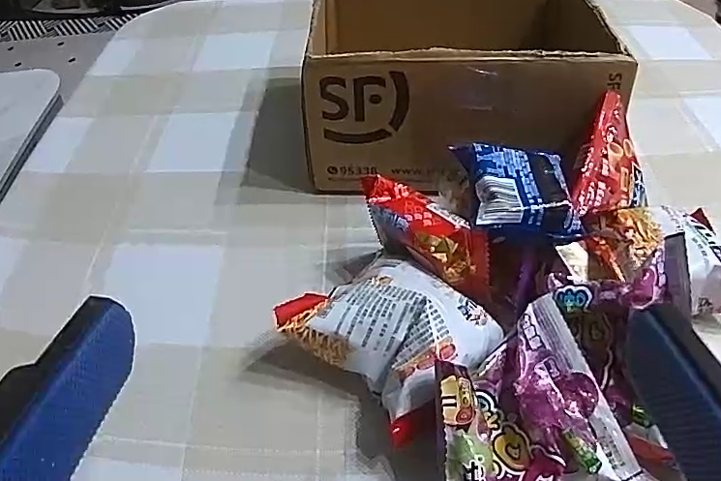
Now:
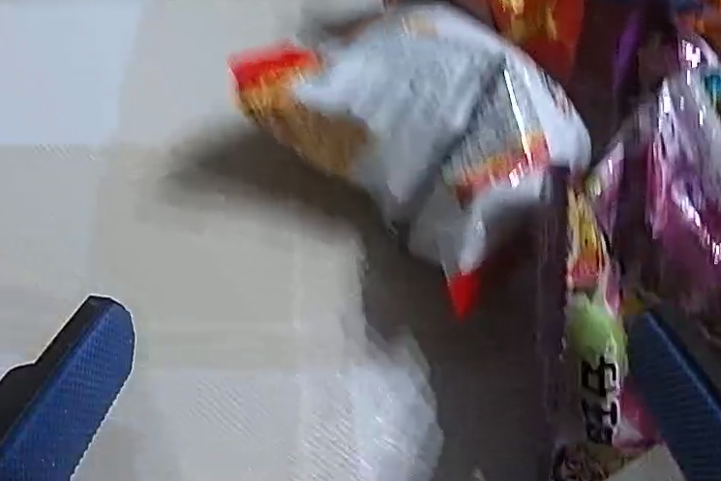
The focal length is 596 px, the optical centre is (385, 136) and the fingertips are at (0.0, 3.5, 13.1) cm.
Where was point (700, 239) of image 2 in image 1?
[550, 396]
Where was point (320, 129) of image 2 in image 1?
[324, 342]
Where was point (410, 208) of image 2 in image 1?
[379, 384]
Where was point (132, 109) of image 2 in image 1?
[218, 326]
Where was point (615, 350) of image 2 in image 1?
[483, 459]
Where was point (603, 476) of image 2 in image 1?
out of view
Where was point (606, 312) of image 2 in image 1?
[478, 439]
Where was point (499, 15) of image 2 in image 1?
[436, 264]
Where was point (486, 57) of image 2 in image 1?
[415, 299]
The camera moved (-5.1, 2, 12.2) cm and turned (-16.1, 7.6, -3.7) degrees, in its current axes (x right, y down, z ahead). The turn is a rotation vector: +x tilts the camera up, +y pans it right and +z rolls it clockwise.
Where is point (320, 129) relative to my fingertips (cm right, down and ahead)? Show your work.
In image 1: (324, 342)
Lens distortion: small
With the camera's turn undone = (324, 342) rotated by (16.1, -7.6, 3.7) degrees = (240, 163)
Disparity in x = 240 − 320 = -80 px
Pixels from centre = 240 − 385 = -145 px
Depth = (focal length × move right − pixels from centre × move ahead) ÷ disparity = (596 × (-5.1) − (-145) × 12.2) ÷ (-80) = (-3039.6 − (-1769)) ÷ (-80) = -1270.6 ÷ (-80) = 15.9 cm
Right of the camera = (x − centre x) × depth ÷ focal length = (320 − 385) × 15.9 ÷ 596 = -1.7 cm
Down from the camera = (y − centre y) × depth ÷ focal length = (129 − 136) × 15.9 ÷ 596 = -0.2 cm
Offset = (right, down, depth) − fingertips = (-1.7, -0.2, 15.9) − (0.0, 3.5, 13.1) = (-1.7, -3.7, 2.8) cm
Between the fingers? no
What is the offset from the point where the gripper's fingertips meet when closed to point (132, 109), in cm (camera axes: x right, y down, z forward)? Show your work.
In image 1: (218, 326)
Lens distortion: too large to triangulate
Estimated depth ≈ 19.3 cm
Right of the camera ≈ -8.8 cm
Down from the camera ≈ -0.9 cm
Offset = (right, down, depth) − fingertips = (-8.8, -0.9, 19.3) − (0.0, 3.5, 13.1) = (-8.8, -4.4, 6.2) cm
Between the fingers? no
